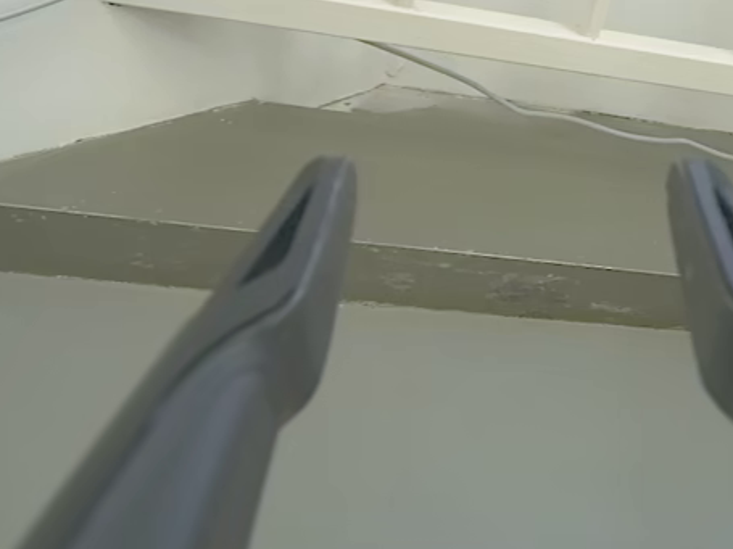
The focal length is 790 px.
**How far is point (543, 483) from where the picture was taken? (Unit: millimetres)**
665 millimetres.

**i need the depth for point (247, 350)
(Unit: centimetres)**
8.5 centimetres.

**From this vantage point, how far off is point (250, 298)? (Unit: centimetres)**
9.1 centimetres.

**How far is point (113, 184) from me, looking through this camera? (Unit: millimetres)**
783 millimetres.

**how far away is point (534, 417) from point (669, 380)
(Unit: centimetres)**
15.4 centimetres.

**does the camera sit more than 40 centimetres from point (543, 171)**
Yes.

